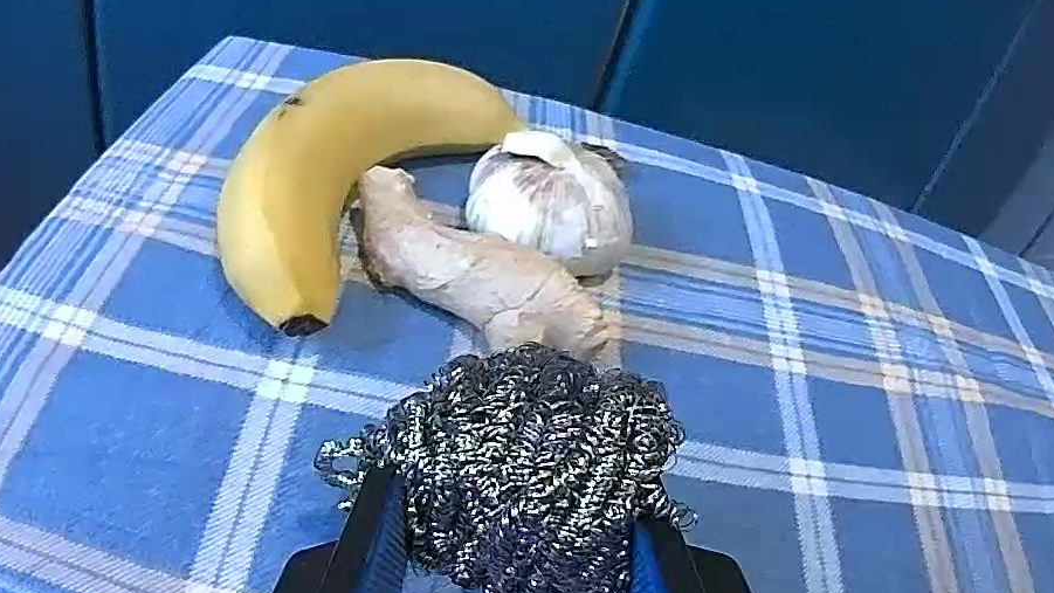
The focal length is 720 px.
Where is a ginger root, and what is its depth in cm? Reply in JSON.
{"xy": [512, 291], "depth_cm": 19.9}
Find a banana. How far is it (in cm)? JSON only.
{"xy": [357, 117], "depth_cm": 22.6}
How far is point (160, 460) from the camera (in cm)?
15.6
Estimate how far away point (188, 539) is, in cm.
14.5
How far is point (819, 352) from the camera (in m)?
0.241
